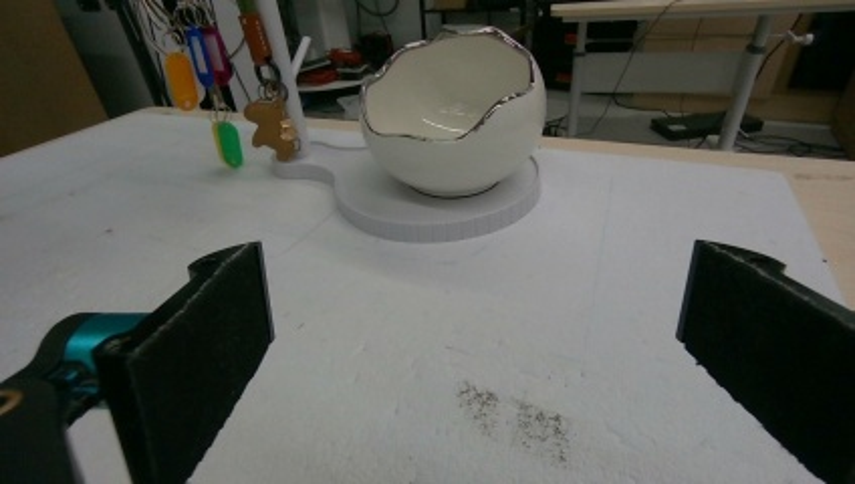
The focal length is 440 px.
> In the picture, would the white bowl located at (452,111) be moved right or left to get to the tag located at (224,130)?
left
> Is the white bowl located at (452,111) broader than 0.29 meters?
no
